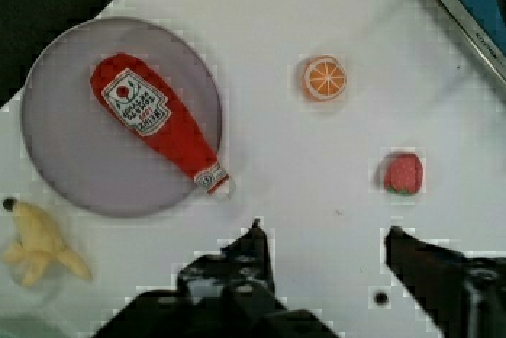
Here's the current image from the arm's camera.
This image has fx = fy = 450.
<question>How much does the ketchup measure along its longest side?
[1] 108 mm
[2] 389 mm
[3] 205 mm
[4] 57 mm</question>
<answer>3</answer>
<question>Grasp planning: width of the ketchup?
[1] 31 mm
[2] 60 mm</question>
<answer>2</answer>
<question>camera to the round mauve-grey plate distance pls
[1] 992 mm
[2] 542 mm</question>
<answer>2</answer>
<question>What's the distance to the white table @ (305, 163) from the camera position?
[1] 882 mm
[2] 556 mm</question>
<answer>2</answer>
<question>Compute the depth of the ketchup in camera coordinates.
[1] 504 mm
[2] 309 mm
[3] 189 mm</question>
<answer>1</answer>
